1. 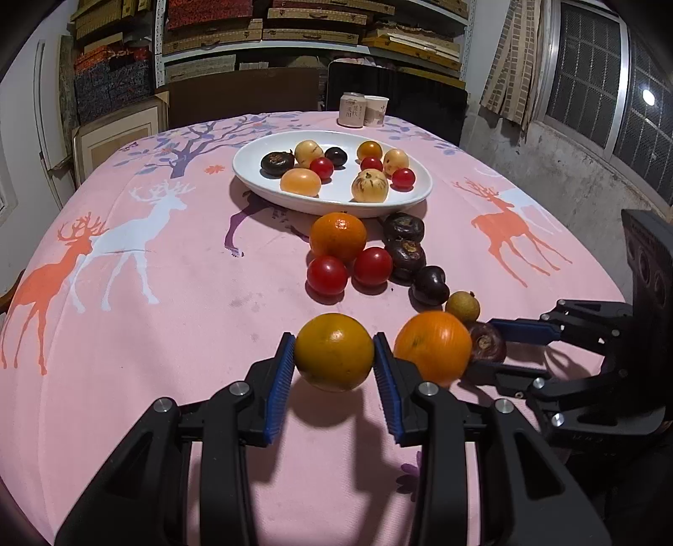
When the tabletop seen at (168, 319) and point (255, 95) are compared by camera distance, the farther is point (255, 95).
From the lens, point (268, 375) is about 8.7 centimetres away.
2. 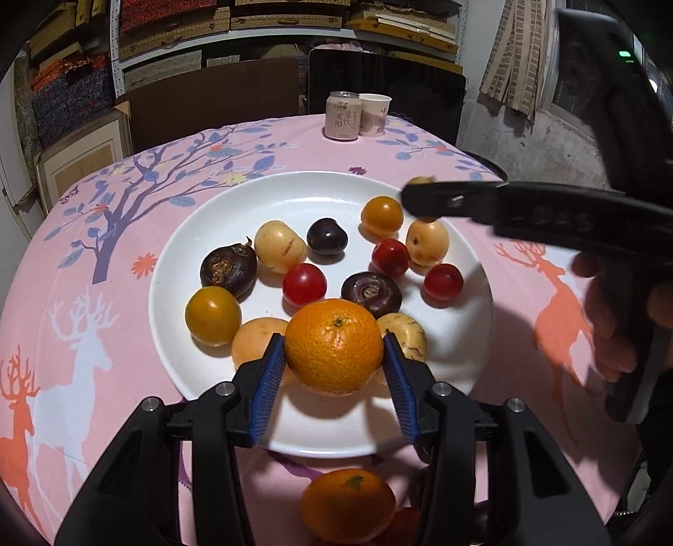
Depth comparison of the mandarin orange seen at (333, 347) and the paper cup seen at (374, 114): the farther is the paper cup.
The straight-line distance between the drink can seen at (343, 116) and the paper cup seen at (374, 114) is 7.2 centimetres.
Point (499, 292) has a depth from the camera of 21.6 centimetres.
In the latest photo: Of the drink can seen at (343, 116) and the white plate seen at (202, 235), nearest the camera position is the white plate.
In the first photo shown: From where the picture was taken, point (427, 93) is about 124.7 centimetres away.
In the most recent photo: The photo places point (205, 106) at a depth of 89.3 centimetres.
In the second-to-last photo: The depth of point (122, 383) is 11.7 centimetres.
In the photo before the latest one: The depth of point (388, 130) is 58.5 centimetres.
